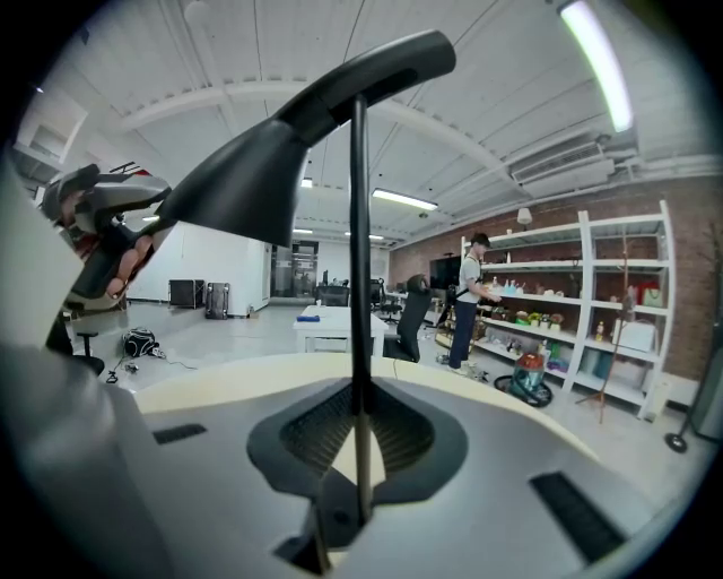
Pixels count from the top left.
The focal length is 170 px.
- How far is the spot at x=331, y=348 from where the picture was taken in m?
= 2.40
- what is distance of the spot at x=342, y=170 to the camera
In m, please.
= 2.34
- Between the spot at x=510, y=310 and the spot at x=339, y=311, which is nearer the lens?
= spot at x=339, y=311
